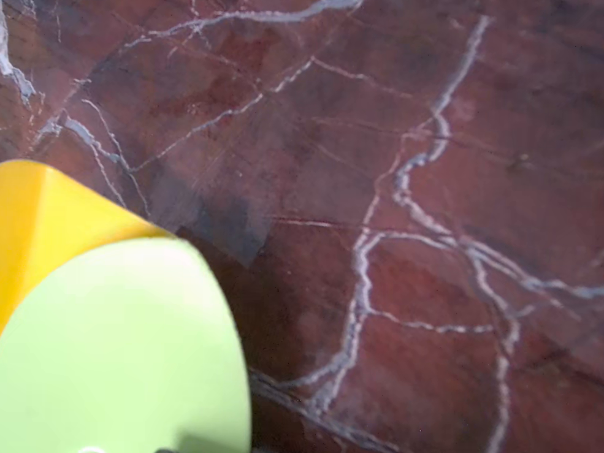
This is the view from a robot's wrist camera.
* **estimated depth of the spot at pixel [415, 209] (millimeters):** 103
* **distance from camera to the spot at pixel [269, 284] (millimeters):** 110
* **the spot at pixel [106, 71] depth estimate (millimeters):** 154
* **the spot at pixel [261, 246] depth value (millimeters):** 113
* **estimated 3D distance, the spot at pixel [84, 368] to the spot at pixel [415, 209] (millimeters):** 91
